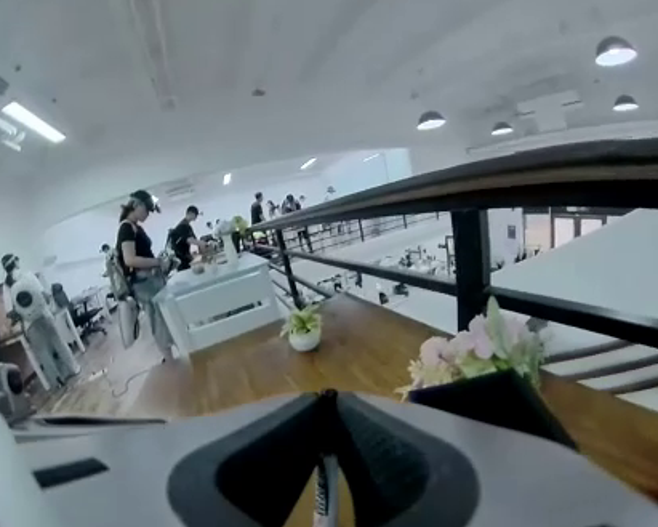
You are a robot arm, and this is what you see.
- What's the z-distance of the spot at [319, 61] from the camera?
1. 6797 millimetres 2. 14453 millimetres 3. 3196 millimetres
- 3. 3196 millimetres
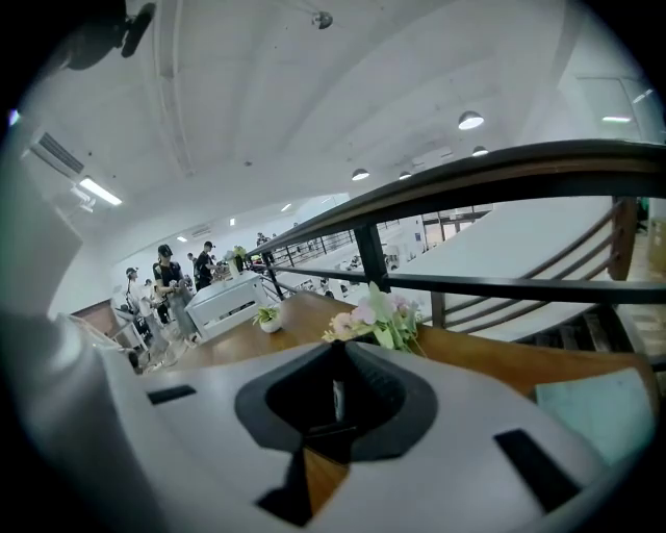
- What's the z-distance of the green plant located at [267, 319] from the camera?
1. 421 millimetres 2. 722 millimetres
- 1. 421 millimetres
